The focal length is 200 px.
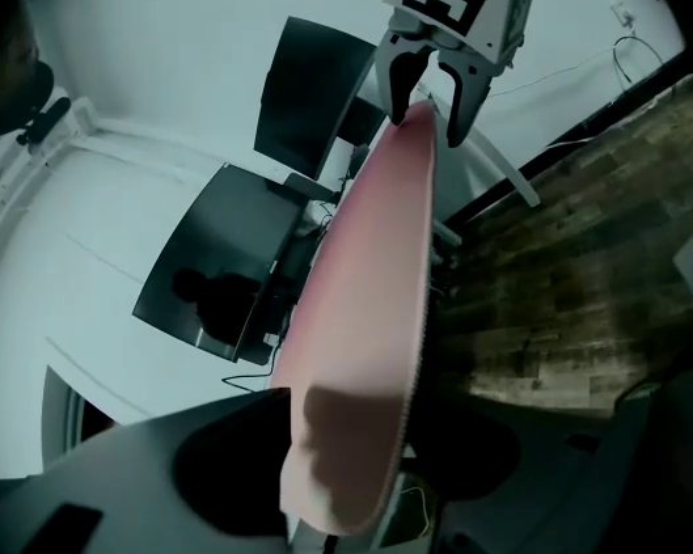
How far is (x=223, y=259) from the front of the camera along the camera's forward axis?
1.745ft

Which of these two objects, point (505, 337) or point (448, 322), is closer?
point (505, 337)

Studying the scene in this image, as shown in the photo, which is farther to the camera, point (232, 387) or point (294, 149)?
point (294, 149)

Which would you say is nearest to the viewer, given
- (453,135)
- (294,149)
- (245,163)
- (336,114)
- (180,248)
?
(453,135)

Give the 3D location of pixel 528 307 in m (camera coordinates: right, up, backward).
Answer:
(0.690, -0.101, -0.584)

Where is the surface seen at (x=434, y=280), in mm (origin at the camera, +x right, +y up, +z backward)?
(553, -20, -1186)

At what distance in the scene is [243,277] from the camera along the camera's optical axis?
540 mm

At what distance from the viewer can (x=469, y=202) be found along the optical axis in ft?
3.29

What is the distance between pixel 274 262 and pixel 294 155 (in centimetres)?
46.0

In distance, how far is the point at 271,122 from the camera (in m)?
0.63

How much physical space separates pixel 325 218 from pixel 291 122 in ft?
1.26

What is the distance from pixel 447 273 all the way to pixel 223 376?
1.27 metres

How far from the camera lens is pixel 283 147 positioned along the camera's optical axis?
0.70m

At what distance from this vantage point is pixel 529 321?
0.56 meters

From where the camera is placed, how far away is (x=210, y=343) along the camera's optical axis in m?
0.46

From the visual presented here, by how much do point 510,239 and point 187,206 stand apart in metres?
1.47

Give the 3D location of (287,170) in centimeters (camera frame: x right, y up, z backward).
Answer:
(-28.4, 51.8, -89.1)

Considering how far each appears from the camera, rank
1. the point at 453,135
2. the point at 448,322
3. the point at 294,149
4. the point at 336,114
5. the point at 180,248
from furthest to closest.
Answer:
the point at 448,322 → the point at 294,149 → the point at 336,114 → the point at 180,248 → the point at 453,135

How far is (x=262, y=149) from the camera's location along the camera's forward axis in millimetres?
728

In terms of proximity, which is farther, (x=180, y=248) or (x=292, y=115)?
(x=292, y=115)

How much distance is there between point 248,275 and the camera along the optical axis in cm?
54.7

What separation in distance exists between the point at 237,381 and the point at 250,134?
1140 mm

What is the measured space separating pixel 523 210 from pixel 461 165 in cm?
36.4
